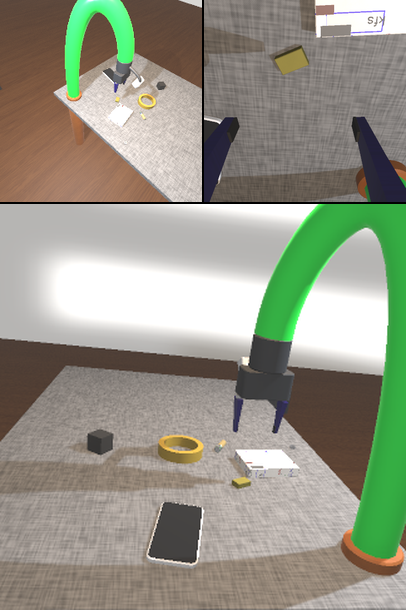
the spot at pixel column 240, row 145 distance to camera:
29.9 cm
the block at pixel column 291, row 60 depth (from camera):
21.1 cm
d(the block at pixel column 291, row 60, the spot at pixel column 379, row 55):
9.8 cm
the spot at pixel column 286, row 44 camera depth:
21.3 cm
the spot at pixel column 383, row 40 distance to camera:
20.7 cm
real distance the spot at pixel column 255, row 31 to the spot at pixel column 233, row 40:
2.7 cm
